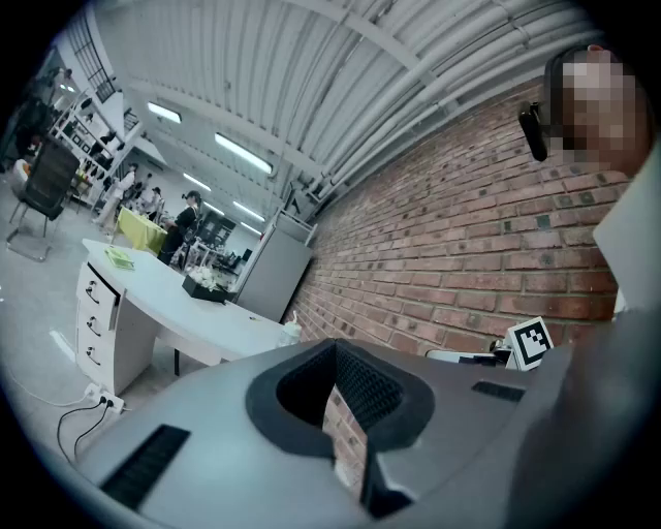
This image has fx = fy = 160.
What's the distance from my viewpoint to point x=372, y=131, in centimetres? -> Approx. 122.0 cm.
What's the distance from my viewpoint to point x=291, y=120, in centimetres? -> Approx. 165.7 cm.
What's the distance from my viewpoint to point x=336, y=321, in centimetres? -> Approx. 87.0 cm.
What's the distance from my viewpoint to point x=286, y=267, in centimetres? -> Approx. 161.9 cm.
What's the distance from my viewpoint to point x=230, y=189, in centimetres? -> Approx. 412.7 cm.
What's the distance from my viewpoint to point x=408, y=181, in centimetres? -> Approx. 92.3 cm.
